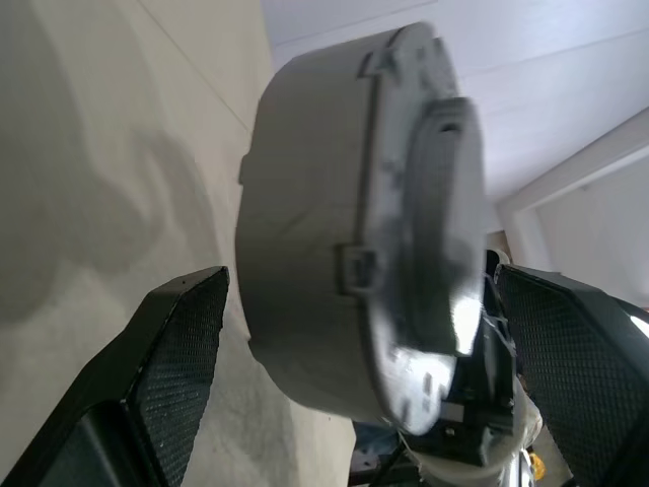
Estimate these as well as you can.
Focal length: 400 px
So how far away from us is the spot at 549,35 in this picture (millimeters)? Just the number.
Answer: 881
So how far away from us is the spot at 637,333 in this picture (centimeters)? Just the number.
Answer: 6.5
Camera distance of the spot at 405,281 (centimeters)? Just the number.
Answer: 8.0
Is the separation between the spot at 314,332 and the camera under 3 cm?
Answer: No.
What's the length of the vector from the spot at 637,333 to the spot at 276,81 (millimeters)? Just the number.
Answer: 85
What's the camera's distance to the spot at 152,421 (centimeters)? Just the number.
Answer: 6.3
